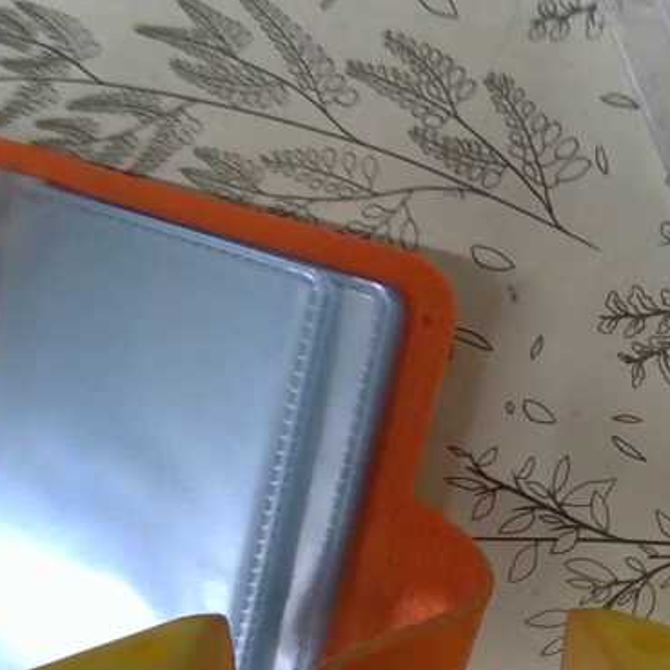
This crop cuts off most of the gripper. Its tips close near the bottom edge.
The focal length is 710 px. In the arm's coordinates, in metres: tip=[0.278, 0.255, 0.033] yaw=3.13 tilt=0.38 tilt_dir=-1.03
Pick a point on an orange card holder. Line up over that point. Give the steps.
Orange card holder: pixel (414, 587)
Going straight down, the gripper lands at: (399, 647)
Error right in the picture ≈ 0.000 m
Error up in the picture ≈ 0.003 m
Picture right, in the arm's axes = (cos(yaw), sin(yaw)) = (cos(3.13), sin(3.13)) = (-1.000, 0.012)
Picture up, in the arm's axes = (-sin(yaw), cos(yaw)) = (-0.012, -1.000)
Move = error right * picture right + error up * picture up = 0.000 * (-1.000, 0.012) + 0.003 * (-0.012, -1.000) = (0.000, -0.003) m
New position = tip + move = (0.278, 0.255) + (0.000, -0.003) = (0.278, 0.252) m
Distance to move = sqrt(0.000^2 + (-0.003)^2) = 0.003 m
Lined up before the move (within 0.02 m)? 0.003 < 0.02, so yes
